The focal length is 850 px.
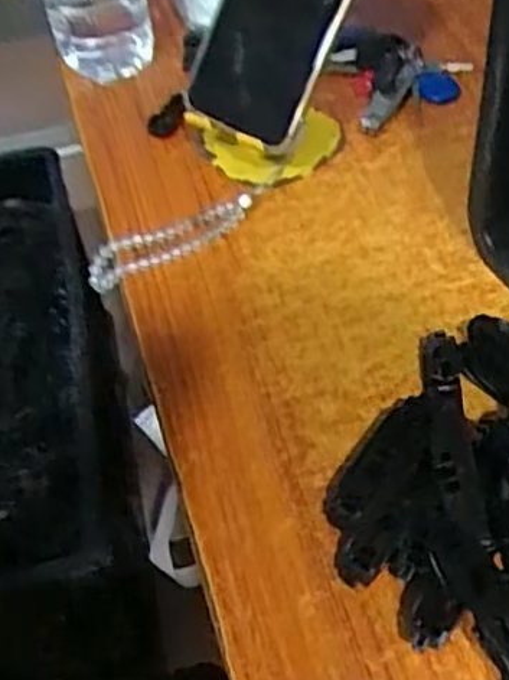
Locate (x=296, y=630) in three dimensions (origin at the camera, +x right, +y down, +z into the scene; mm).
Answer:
(19, 128, 366)

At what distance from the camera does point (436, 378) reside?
1.418 ft

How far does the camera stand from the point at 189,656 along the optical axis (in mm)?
702

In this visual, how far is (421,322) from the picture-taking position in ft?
1.562

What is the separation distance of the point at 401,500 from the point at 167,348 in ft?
0.556

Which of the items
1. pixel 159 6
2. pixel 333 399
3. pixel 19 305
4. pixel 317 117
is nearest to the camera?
pixel 333 399

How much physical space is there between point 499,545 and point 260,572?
0.111m

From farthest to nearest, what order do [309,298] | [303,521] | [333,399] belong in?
1. [309,298]
2. [333,399]
3. [303,521]

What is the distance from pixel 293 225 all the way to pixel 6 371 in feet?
1.731

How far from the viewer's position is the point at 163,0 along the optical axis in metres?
0.700

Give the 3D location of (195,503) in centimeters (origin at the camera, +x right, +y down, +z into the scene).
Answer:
(-2.8, 8.0, 41.5)

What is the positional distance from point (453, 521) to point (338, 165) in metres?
0.287

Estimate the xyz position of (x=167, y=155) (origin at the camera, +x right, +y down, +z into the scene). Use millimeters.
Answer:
(-58, -125, 598)

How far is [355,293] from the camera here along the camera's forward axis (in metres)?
0.496

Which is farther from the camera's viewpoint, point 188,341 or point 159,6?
point 159,6

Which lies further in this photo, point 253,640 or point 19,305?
point 19,305

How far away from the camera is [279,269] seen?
1.687 feet

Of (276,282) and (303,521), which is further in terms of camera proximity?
(276,282)

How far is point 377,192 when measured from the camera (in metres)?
0.553

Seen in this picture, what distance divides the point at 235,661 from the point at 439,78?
44.0 cm

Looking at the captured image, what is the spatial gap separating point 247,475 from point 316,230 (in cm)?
18.2

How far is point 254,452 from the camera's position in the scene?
43.2 cm

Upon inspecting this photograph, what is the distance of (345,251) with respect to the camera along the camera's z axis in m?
0.518
